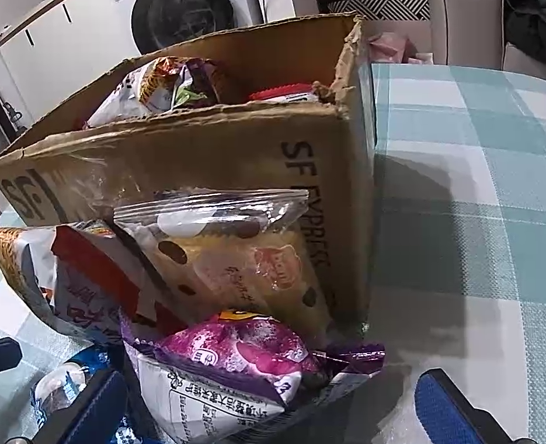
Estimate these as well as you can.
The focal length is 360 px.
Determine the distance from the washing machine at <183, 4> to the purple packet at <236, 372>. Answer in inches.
70.6
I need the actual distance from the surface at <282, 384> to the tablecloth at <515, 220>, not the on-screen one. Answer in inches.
8.2
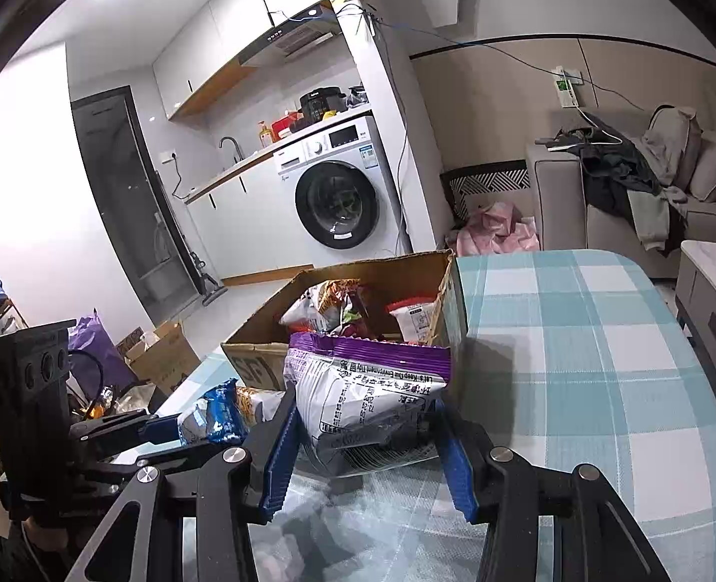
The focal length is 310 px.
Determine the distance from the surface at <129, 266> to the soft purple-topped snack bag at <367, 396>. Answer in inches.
136.1
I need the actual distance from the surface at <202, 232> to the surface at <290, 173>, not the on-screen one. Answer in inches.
56.4
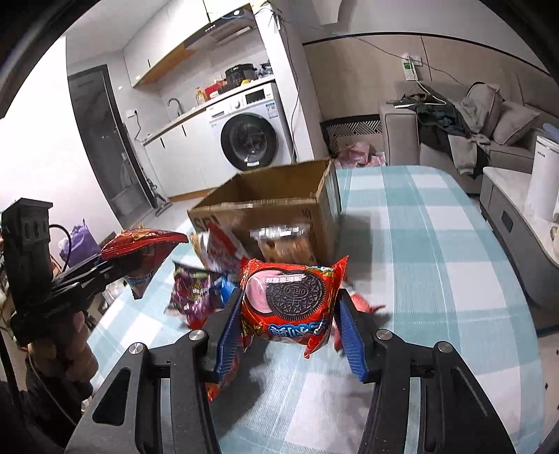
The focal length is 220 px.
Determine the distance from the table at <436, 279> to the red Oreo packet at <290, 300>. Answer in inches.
9.8
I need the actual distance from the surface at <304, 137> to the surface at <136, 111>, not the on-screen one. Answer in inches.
96.8
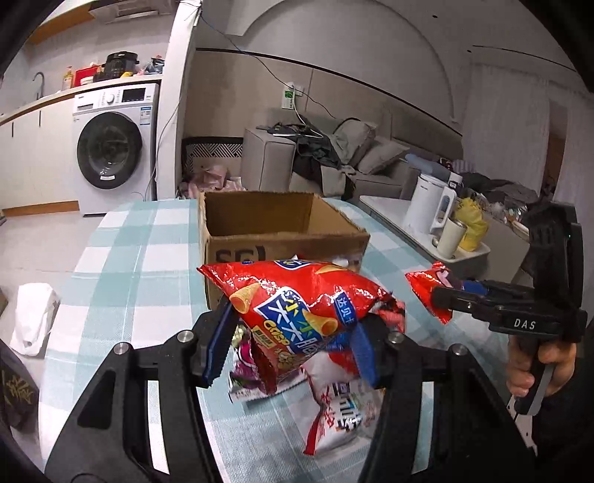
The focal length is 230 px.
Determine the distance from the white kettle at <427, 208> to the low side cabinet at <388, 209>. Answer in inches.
13.1
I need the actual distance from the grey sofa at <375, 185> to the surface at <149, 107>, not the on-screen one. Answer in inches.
87.1
